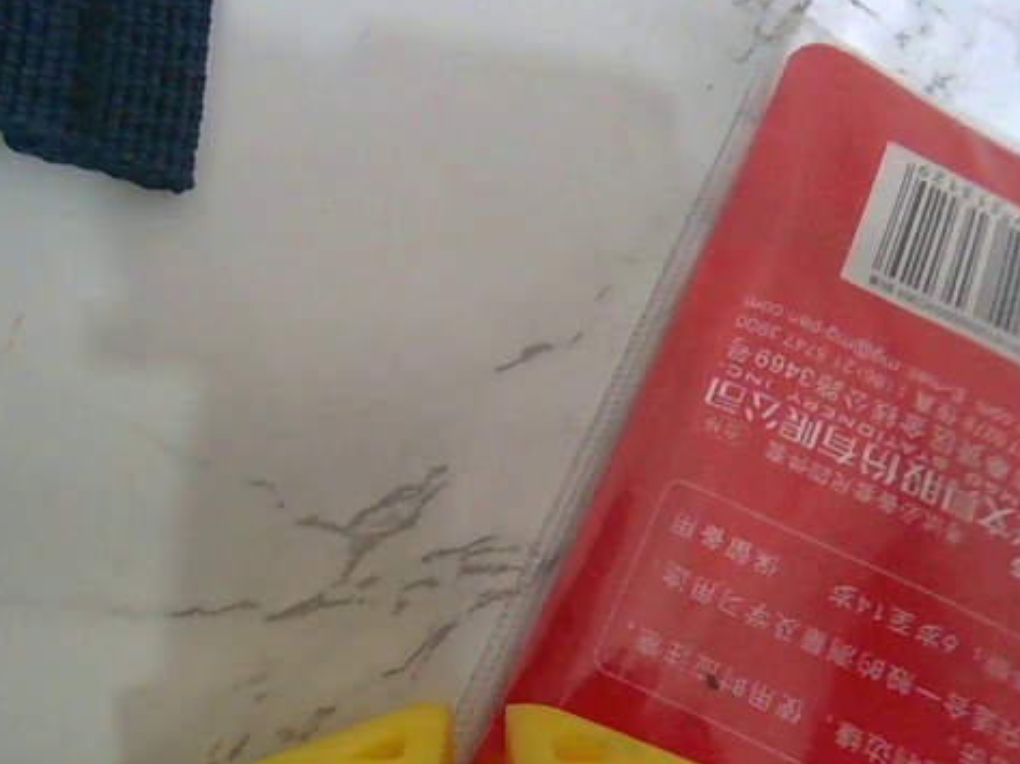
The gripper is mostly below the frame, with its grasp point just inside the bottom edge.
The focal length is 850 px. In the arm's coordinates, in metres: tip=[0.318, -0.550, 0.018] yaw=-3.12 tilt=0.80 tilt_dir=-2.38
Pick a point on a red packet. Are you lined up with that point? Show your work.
Red packet: at (840, 534)
Spot straight below the gripper: (478, 749)
Offset right in the picture ≈ 0.041 m
Offset up in the picture ≈ 0.024 m
Picture right, in the arm's axes = (cos(yaw), sin(yaw)) = (cos(-3.12), sin(-3.12)) = (-1.000, -0.022)
Picture up, in the arm's axes = (-sin(yaw), cos(yaw)) = (0.022, -1.000)
Move = offset right * picture right + offset up * picture up = 0.041 * (-1.000, -0.022) + 0.024 * (0.022, -1.000) = (-0.040, -0.025) m
Target = tip + move = (0.318, -0.550) + (-0.040, -0.025) = (0.278, -0.575) m
Length of the move = sqrt((-0.040)^2 + (-0.025)^2) = 0.047 m
Lined up (within 0.02 m)? 0.047 >= 0.02, so no
